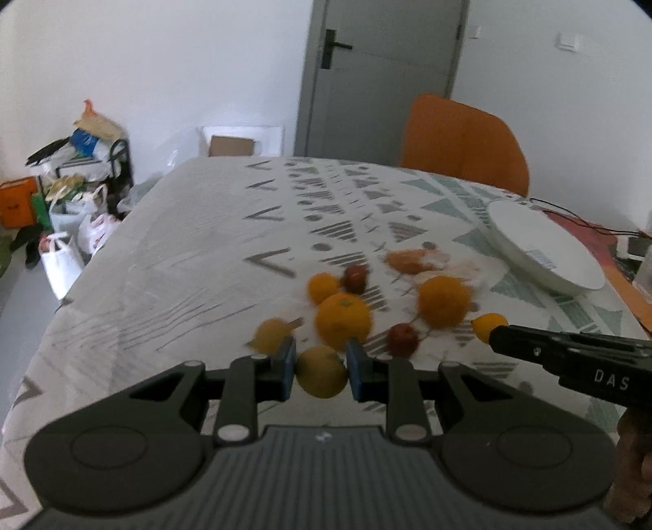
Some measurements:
Query: How far away does the grey door at pixel <379, 73> sit from the point where this was shot? Use centimetres.
Result: approximately 141.8 centimeters
Query: Taking 60 centimeters as the threshold, is the orange chair at pixel <463, 143> beyond it from the camera? (yes/no)
Result: yes
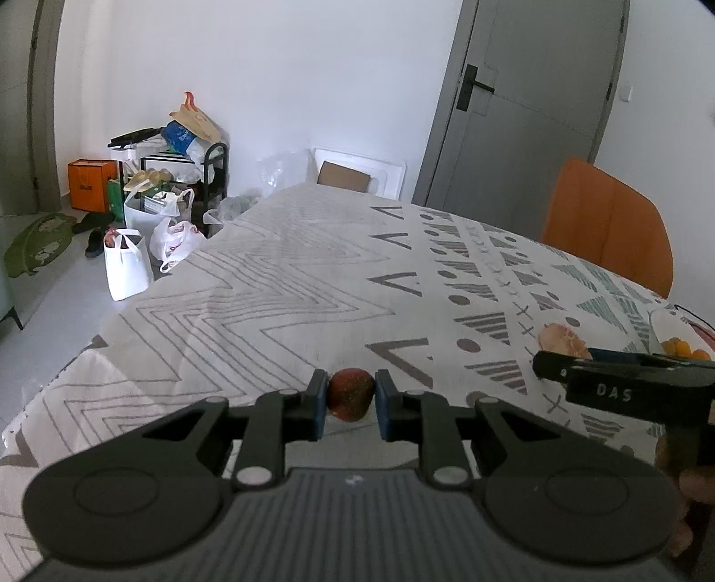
Query: How far away does the small reddish fruit at pixel <351, 394> sit from the point where this was shot? Use centimetres.
Result: approximately 13.0 centimeters
Query: Taking 190 centimeters as the threshold, is pixel <503, 33> beyond it from the camera? (yes/no)
Result: no
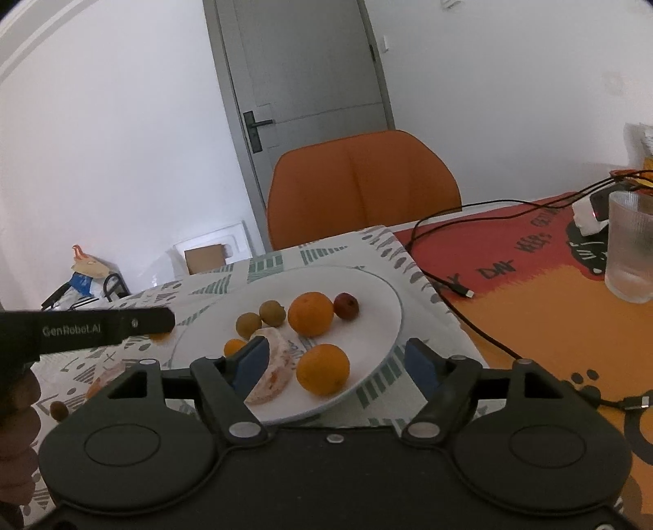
Query: How far away does the dark red fruit at pixel <346, 305> sit from the point where this was shot? Use centimetres.
Result: approximately 28.5 centimeters
Query: Taking 400 centimeters as the threshold, is pixel <241, 155> beyond it from the camera? (yes/no)
Result: no
